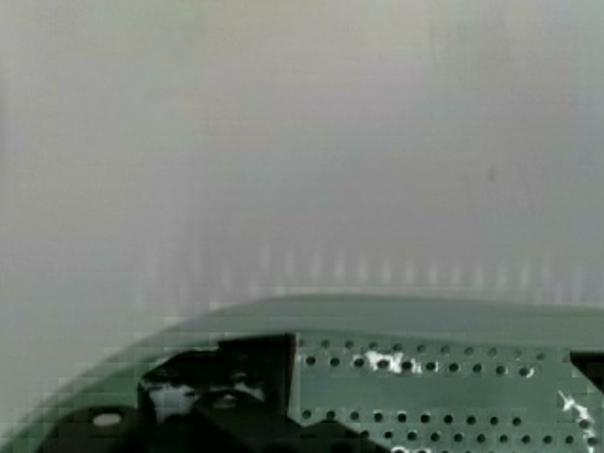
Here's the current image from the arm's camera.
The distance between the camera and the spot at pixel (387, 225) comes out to 185 millimeters.
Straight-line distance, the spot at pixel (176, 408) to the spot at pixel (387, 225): 97 millimeters.
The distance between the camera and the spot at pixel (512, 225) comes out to 180 millimeters.
